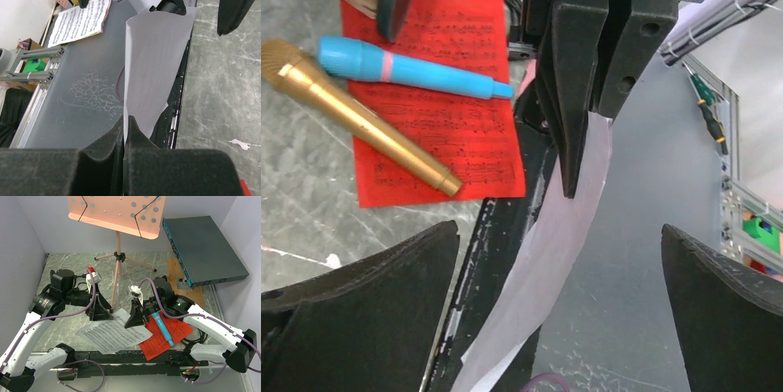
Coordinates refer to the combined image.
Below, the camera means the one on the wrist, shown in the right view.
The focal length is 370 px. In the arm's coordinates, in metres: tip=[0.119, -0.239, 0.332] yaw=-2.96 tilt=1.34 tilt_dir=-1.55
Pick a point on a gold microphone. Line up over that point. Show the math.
Gold microphone: at (357, 117)
Where the gripper would land: (394, 298)
Gap right in the image ≈ -0.078 m
Gap up in the image ≈ 0.176 m
Image right, in the arm's axes = (cos(yaw), sin(yaw)) = (cos(-2.96), sin(-2.96)) = (-0.984, -0.181)
Image up, in the arm's axes = (-sin(yaw), cos(yaw)) = (0.181, -0.984)
Move = gap right * image right + gap up * image up = -0.078 * (-0.984, -0.181) + 0.176 * (0.181, -0.984) = (0.109, -0.159) m
New position = tip + move = (0.119, -0.239) + (0.109, -0.159) = (0.228, -0.398) m
Length of the move = sqrt(0.109^2 + (-0.159)^2) = 0.193 m
Lined up before moving (within 0.02 m)? 0.193 >= 0.02, so no
